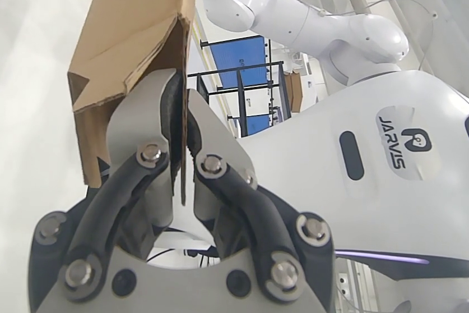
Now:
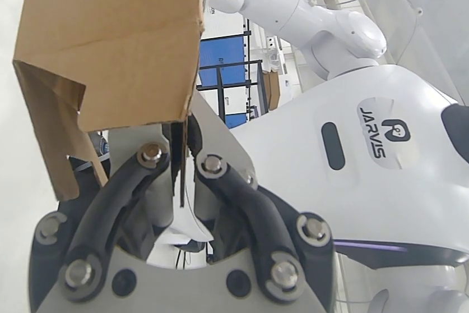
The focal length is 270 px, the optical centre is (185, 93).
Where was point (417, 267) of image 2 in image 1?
[440, 279]
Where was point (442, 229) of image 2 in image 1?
[465, 241]
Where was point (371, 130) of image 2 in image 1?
[391, 140]
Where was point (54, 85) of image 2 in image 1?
moved
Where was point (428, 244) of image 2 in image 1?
[450, 257]
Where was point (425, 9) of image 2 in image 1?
[456, 1]
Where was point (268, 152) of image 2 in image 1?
[285, 161]
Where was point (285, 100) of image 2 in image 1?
[307, 105]
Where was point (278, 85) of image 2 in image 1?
[300, 87]
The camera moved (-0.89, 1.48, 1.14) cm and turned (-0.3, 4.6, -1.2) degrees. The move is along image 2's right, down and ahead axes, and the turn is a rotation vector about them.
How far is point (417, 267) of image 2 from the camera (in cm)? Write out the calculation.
Match in image 1: (440, 279)
Lens distortion: too large to triangulate
Depth by eye ≈ 32.0 cm
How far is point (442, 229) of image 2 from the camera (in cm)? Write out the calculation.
Match in image 1: (465, 241)
Lens distortion: too large to triangulate
Depth by eye ≈ 30.0 cm
